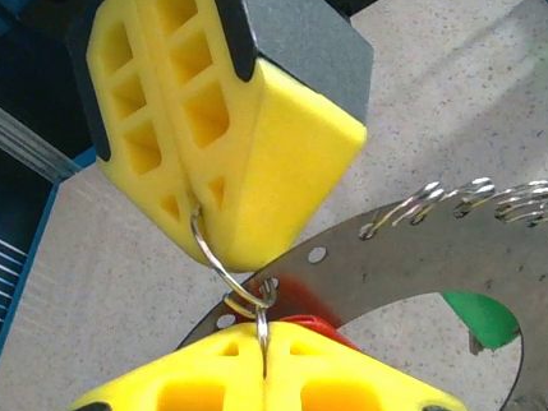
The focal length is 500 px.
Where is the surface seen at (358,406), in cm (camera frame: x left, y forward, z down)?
(-1.2, 7.3, 2.9)

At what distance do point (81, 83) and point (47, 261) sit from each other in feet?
2.114

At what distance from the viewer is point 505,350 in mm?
296

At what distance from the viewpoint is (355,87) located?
11.0 cm

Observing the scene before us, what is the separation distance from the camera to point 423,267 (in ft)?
0.391

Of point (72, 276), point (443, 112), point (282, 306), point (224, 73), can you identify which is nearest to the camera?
point (224, 73)

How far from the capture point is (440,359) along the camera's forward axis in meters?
0.314

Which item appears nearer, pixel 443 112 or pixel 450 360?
pixel 450 360

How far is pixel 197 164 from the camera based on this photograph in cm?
9.4

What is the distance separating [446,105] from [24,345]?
0.548 metres

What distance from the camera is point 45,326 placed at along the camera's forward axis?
59.9cm

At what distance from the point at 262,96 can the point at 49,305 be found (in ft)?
2.040

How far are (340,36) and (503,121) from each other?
0.310 m

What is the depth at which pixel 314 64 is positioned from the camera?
98mm

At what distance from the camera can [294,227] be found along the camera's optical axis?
3.97 inches

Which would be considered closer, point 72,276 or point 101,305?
point 101,305

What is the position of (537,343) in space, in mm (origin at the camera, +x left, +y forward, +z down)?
(-75, 147, 39)

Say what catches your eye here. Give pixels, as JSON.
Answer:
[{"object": "keyring", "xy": [432, 193]}]
